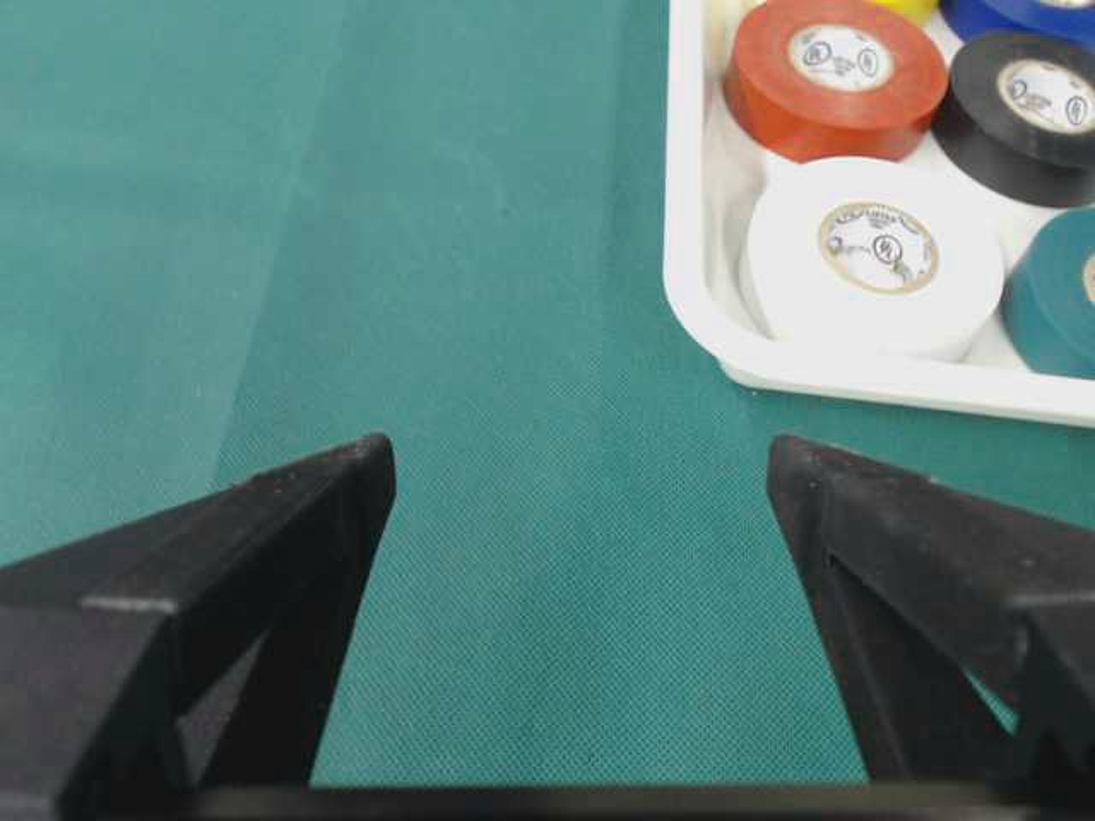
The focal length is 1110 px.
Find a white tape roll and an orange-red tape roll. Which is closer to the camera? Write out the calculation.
White tape roll: at (864, 260), depth ≈ 33.6 cm
Orange-red tape roll: at (830, 77), depth ≈ 37.7 cm
Depths: 33.6 < 37.7
Closer to the camera: white tape roll
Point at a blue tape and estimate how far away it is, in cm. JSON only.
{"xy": [1051, 289], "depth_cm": 33.1}
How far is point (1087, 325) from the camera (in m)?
0.324
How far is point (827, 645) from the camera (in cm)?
13.3
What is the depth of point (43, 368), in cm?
31.1
